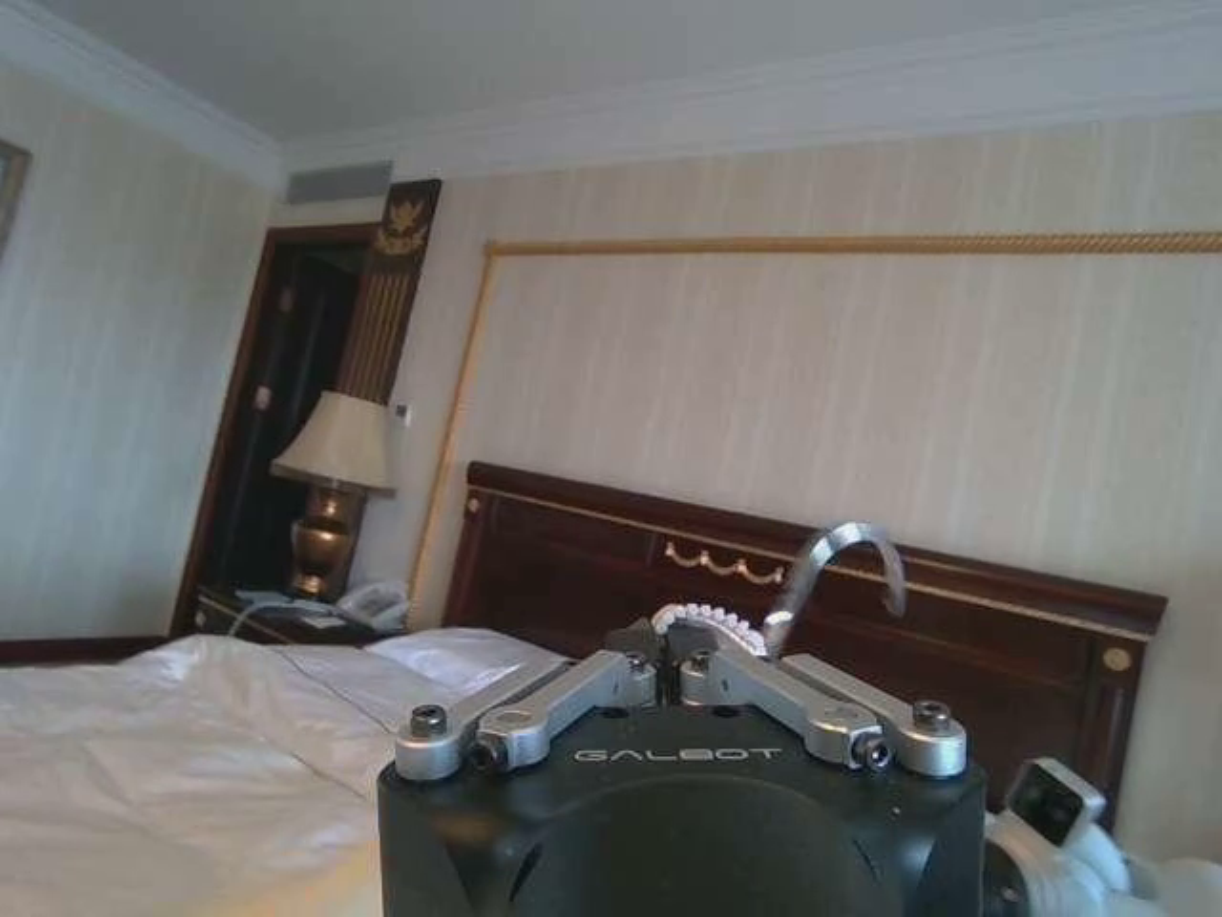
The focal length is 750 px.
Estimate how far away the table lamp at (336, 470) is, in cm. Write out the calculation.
Actual size: about 57.7 cm
Opposite edges: (293, 545), (375, 403)
Apparent size = sqrt((375 - 293)^2 + (545 - 403)^2) = 164 px
Distance = focal length * actual size / apparent size = 750 * 57.7 / 164 = 263.9 cm
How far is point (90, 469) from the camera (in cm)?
320.2
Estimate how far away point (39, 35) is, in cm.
283.8
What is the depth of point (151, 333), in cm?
332.2
